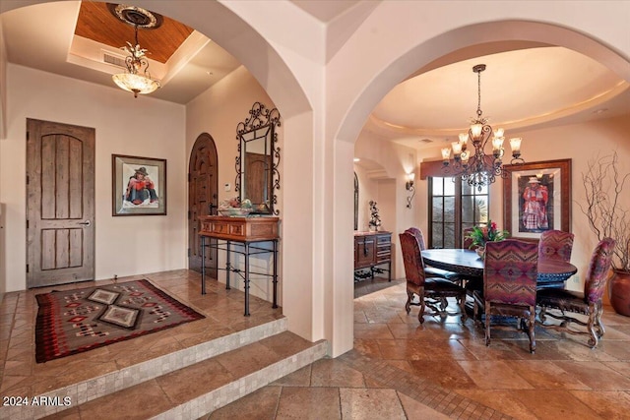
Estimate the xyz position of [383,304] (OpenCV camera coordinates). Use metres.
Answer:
(1.02, 1.41, 4.27)

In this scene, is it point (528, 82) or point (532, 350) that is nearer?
point (532, 350)

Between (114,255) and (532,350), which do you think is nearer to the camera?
(532,350)

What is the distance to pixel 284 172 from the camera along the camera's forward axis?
2.90m

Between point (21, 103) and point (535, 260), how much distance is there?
6.49 metres

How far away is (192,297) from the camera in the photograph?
3.52m

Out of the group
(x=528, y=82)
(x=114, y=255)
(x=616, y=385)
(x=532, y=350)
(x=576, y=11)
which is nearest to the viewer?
(x=576, y=11)

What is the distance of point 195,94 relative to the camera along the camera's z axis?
484 cm

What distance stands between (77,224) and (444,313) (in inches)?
211

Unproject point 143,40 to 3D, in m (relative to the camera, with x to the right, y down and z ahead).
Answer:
(-2.32, -2.29, 3.86)

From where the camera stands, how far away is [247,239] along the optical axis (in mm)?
2893

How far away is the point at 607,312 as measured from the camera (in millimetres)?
3971

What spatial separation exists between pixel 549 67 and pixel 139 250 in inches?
244

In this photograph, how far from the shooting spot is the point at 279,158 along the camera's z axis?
330 centimetres

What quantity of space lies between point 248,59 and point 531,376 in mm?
3605

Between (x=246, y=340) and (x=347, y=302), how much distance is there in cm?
98

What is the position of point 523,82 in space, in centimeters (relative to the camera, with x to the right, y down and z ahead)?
(255, -156, 349)

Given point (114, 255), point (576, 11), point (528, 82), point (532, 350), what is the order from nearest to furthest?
point (576, 11), point (532, 350), point (528, 82), point (114, 255)

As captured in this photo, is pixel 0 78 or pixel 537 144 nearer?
pixel 0 78

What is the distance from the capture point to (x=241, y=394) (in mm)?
2035

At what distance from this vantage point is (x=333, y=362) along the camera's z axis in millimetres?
2514

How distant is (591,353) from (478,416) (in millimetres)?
1825

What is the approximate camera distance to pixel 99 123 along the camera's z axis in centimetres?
447
